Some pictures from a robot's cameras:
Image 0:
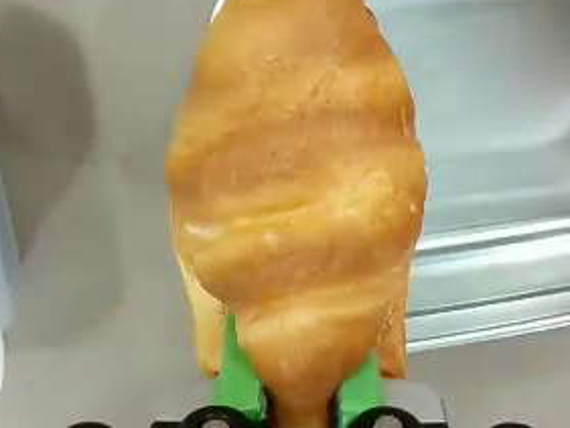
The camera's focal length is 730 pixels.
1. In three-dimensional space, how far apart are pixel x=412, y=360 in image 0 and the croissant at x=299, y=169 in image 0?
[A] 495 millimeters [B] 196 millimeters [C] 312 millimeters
B
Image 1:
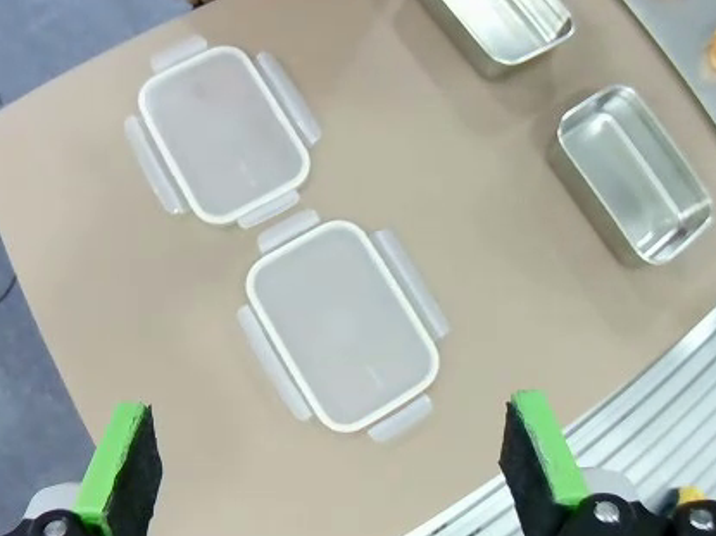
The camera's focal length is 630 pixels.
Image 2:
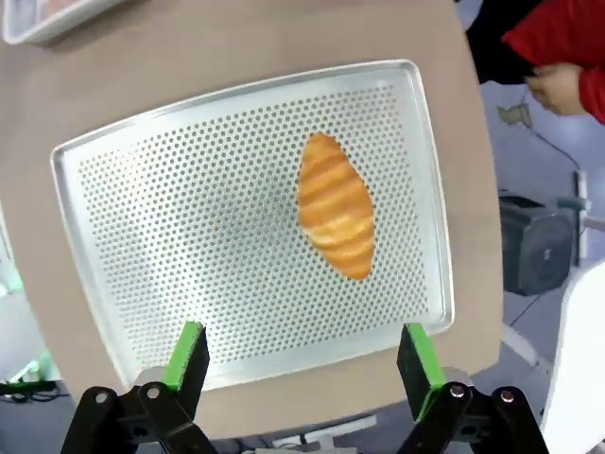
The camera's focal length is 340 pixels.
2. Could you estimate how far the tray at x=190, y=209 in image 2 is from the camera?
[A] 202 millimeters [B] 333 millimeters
B
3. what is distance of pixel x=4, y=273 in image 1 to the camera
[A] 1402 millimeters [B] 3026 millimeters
A
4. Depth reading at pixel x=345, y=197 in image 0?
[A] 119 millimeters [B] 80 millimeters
A
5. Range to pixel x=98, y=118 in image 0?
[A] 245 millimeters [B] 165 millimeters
A
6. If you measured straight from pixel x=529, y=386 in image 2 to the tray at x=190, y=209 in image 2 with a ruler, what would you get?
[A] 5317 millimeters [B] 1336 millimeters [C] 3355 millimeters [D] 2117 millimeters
D
